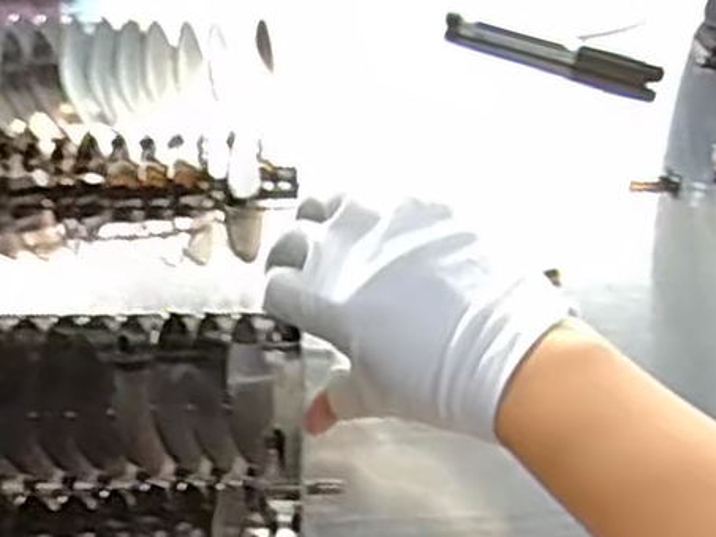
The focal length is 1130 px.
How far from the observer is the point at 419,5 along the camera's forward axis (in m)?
0.758

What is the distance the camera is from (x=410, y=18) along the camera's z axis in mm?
755

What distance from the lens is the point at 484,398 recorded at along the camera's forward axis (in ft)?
1.318

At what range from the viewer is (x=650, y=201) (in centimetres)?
80.0

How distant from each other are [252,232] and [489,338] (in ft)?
0.385

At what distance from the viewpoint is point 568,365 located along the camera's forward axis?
0.382 meters

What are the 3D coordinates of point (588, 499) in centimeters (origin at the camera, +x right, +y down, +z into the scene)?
(7.2, 7.2, 35.3)

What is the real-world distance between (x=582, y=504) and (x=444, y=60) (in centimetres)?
44.3

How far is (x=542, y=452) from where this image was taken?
37.3cm

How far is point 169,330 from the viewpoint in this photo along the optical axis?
0.392 m

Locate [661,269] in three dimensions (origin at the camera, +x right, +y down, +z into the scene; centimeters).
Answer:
(21.9, 0.0, 81.4)

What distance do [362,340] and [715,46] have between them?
15.69 inches

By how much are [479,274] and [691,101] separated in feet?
1.286

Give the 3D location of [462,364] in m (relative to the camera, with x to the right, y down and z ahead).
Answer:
(0.037, 0.034, 0.407)

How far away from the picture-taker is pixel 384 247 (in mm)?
431

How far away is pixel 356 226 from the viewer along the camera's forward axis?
0.441 m

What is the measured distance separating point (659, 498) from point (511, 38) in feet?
1.315
